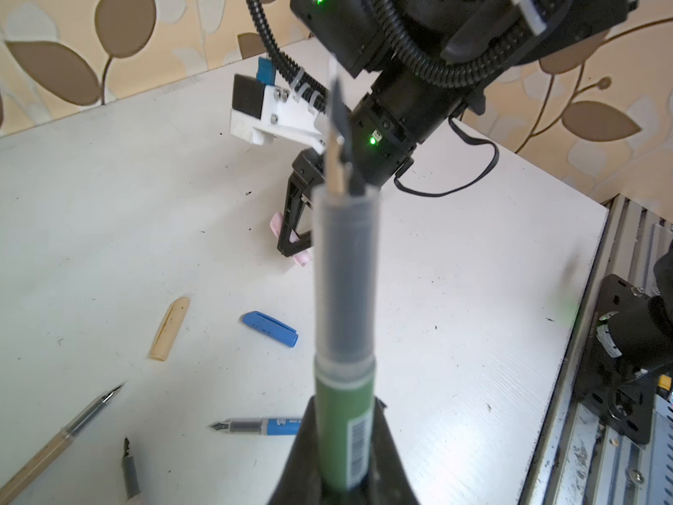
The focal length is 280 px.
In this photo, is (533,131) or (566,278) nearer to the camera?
(566,278)

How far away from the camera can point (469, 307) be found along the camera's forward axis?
1.104ft

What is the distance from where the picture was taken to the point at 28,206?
34.1 centimetres

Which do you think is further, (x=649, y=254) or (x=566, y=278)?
(x=649, y=254)

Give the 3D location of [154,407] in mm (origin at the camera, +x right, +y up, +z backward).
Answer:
(-156, -124, -248)

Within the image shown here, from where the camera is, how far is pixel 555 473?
25.5 centimetres

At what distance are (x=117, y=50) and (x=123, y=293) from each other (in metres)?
0.391

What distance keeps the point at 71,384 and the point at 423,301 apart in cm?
34.6

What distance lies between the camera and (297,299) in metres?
0.316

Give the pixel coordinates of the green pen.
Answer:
(345, 284)

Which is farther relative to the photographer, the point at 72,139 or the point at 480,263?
the point at 72,139

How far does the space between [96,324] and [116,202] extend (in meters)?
0.152

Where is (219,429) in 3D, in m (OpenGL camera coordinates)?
(-0.099, -0.141, -0.244)

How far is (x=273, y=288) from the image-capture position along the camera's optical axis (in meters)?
0.320

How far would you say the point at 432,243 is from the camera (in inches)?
15.05

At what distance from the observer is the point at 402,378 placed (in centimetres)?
28.4

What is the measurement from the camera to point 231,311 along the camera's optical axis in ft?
0.985

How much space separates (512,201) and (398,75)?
35.4 cm
